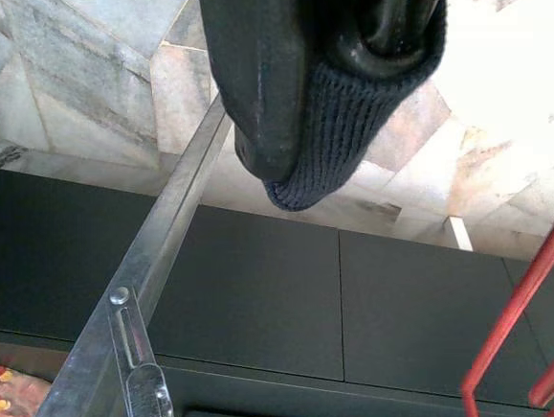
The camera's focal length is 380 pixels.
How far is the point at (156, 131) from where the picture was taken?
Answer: 88.8 centimeters.
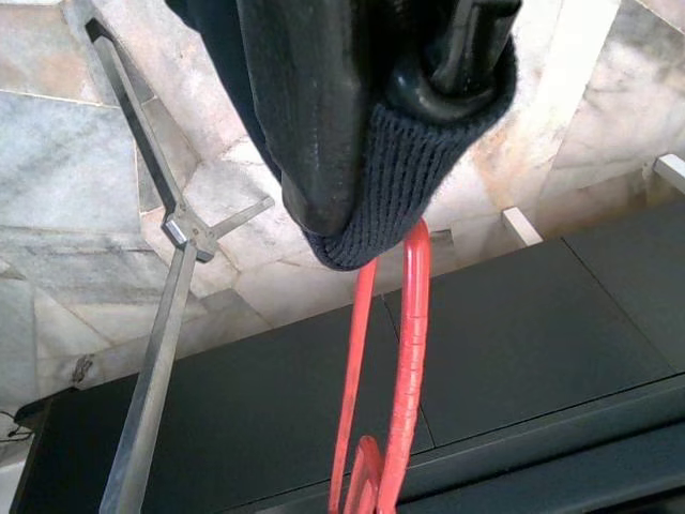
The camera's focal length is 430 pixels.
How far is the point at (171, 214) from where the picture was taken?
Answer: 51.0 centimeters.
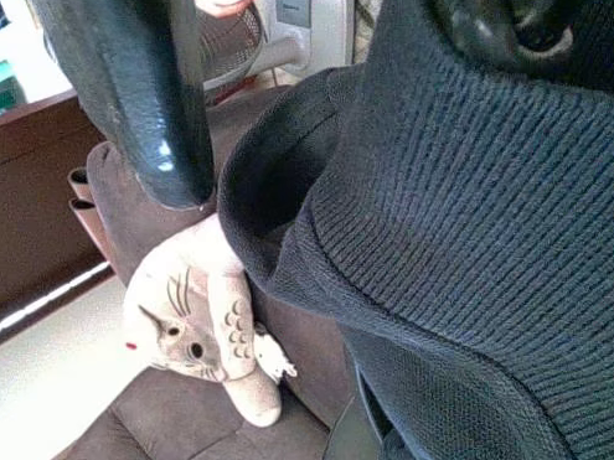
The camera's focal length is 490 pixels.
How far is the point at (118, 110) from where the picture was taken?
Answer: 6.5 centimeters.
